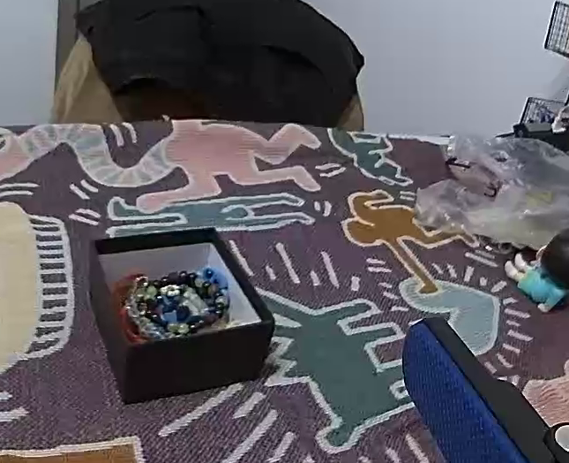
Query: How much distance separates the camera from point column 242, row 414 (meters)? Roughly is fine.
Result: approx. 0.36 meters
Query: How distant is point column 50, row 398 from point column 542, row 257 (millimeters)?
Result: approx. 479 millimeters
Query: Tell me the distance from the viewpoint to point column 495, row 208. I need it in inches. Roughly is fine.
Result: approx. 23 inches
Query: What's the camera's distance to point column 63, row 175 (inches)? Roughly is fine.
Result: approx. 22 inches
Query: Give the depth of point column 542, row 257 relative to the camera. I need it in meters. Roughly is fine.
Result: approx. 0.53 meters
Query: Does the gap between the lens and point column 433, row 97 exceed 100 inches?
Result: nope
